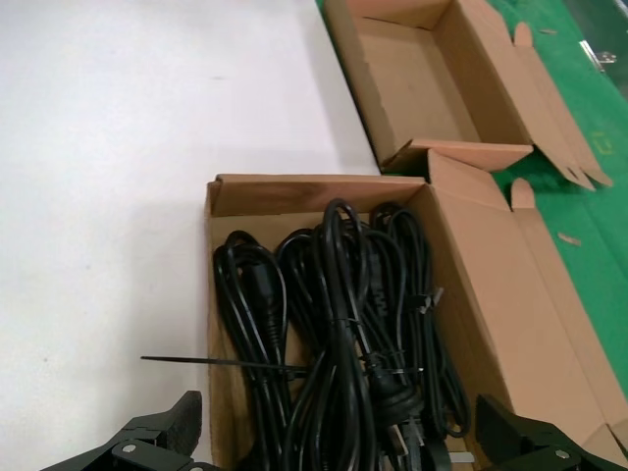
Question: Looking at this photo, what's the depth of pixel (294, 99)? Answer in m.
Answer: 0.388 metres

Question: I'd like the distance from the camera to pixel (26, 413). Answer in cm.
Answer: 21.0 centimetres

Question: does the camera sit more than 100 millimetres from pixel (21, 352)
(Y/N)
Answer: Y

